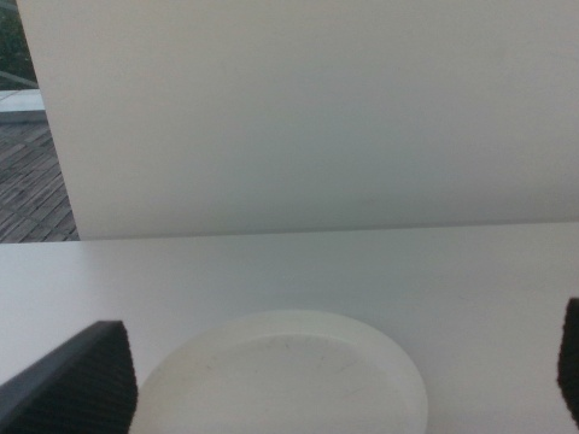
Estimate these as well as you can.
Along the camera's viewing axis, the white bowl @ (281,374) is 0.386 metres out.
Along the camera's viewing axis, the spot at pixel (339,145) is 0.595 metres out.
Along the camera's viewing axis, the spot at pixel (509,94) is 0.564 metres out.
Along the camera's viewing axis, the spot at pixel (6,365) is 0.423 metres out.
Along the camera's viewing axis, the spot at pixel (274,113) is 0.582 metres out.
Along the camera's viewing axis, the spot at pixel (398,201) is 0.622 metres out.
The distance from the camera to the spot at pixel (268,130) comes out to 0.591 metres.
